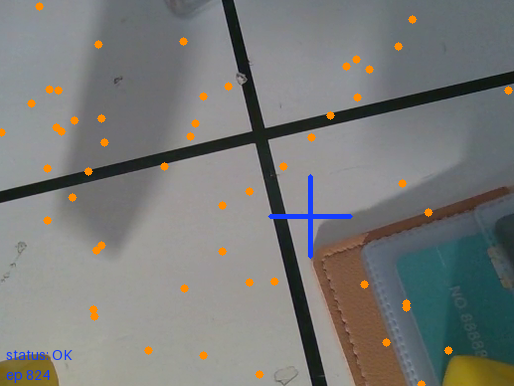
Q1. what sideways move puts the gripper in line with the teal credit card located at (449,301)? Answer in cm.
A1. Right 5.2 cm.

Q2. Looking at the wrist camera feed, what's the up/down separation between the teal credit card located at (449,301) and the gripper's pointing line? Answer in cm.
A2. Up 1.2 cm.

